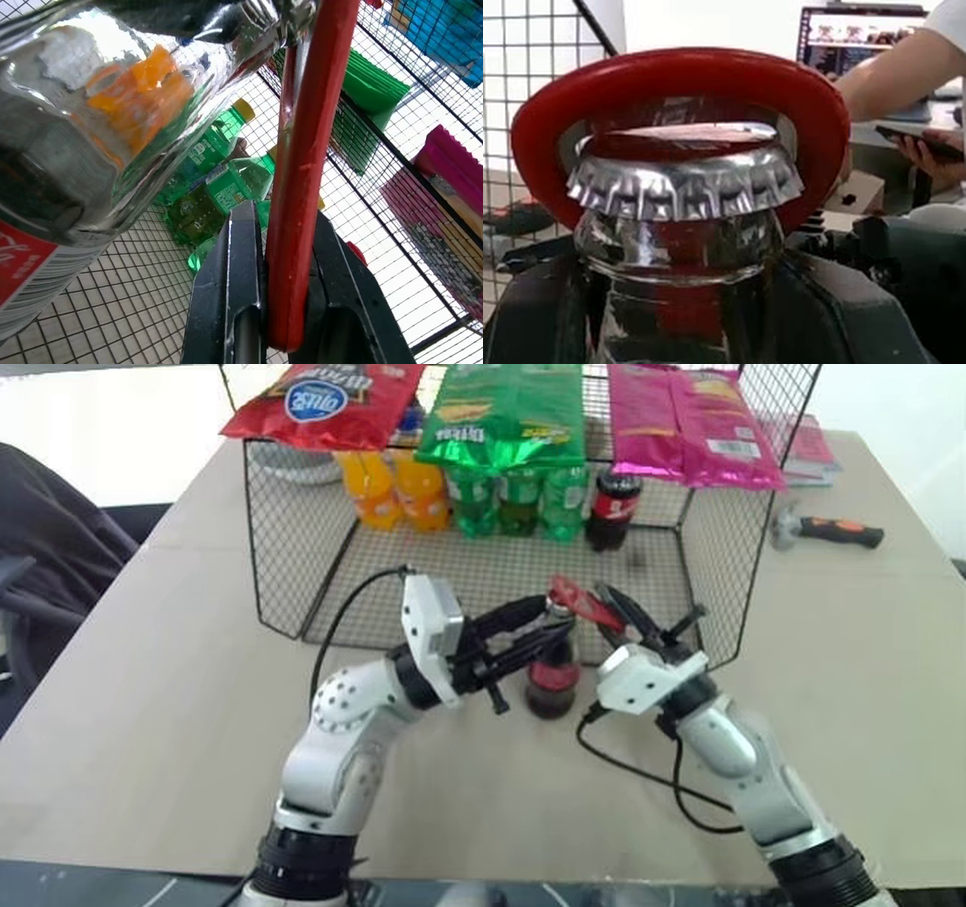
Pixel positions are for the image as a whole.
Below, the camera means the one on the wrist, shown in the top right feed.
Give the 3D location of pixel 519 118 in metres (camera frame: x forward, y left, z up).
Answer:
(0.088, 0.025, 0.008)

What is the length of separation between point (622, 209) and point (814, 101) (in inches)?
1.02

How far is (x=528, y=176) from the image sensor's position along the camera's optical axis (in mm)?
94

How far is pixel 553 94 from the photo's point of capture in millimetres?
86

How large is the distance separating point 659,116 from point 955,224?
0.341 ft

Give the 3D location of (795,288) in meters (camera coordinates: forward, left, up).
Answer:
(0.085, -0.008, -0.012)

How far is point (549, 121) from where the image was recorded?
0.087 meters

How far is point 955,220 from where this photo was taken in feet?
0.573

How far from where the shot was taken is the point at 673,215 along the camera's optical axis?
80mm

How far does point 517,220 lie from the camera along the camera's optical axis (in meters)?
0.596

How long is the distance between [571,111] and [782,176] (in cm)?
2.6

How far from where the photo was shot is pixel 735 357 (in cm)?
9.0

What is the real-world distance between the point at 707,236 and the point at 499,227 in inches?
20.61

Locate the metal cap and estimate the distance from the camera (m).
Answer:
(683,180), 0.080 m

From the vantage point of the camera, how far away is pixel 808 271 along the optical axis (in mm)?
88
